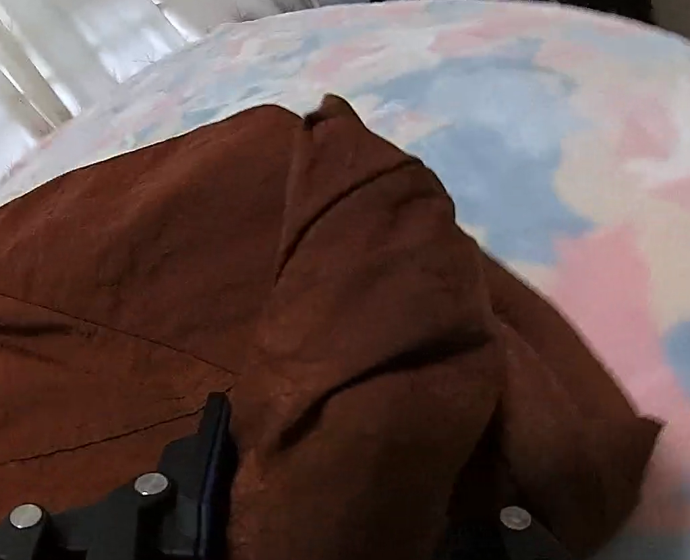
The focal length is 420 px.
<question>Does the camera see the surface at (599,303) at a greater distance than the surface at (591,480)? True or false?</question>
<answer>True.</answer>
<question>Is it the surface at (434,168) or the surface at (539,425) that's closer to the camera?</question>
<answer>The surface at (539,425).</answer>
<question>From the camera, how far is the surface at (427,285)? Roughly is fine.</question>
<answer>102 millimeters, roughly.</answer>
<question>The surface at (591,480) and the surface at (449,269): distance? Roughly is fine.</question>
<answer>roughly 66 millimeters</answer>
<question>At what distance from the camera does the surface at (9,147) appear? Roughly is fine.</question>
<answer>Roughly 885 millimeters.</answer>
